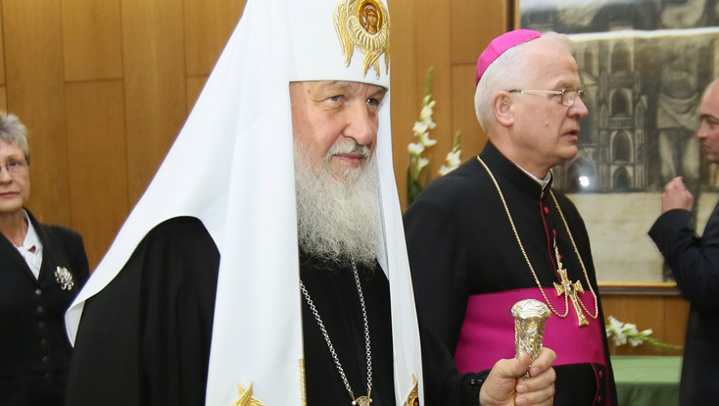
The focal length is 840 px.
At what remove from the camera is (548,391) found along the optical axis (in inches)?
66.5

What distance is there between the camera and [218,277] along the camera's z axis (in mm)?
1422

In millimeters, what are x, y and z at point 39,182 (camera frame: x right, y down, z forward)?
(-2065, -128, 5423)

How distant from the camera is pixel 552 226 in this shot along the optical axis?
107 inches

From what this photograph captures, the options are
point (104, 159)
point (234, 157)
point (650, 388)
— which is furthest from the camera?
point (104, 159)

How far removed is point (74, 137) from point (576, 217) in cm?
362

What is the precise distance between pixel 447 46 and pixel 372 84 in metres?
3.50

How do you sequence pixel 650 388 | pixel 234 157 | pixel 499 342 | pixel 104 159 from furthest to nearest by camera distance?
1. pixel 104 159
2. pixel 650 388
3. pixel 499 342
4. pixel 234 157

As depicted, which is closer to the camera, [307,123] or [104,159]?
[307,123]

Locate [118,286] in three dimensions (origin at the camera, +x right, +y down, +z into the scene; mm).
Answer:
(-407, 141, 1408)

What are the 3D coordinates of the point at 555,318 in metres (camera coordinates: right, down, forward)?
(0.58, 0.34, 2.49)

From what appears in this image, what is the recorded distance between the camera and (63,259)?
3017mm

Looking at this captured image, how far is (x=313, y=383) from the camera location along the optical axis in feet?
5.10

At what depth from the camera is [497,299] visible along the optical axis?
2.49m

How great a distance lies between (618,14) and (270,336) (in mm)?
4112

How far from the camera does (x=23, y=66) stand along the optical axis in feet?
17.8

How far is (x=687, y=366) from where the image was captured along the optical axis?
333 cm

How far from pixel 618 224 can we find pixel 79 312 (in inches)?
158

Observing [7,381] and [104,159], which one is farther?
[104,159]

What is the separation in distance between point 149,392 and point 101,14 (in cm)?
445

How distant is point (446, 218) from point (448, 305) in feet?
0.90

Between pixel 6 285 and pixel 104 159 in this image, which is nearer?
pixel 6 285

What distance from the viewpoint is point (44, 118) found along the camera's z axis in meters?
5.42
